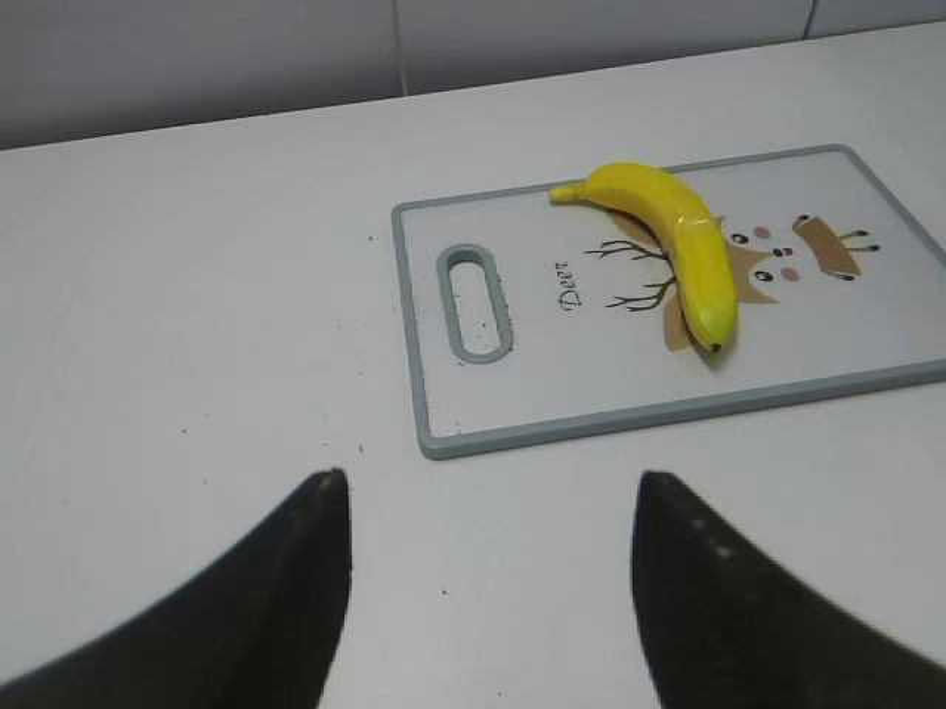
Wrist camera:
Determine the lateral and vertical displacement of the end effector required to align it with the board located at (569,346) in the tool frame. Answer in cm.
The gripper should go 5.4 centimeters to the right and 9.5 centimeters down.

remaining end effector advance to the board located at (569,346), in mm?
Around 324 millimeters to go.

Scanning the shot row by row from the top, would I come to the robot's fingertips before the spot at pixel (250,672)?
Yes.

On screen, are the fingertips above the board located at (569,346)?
No.

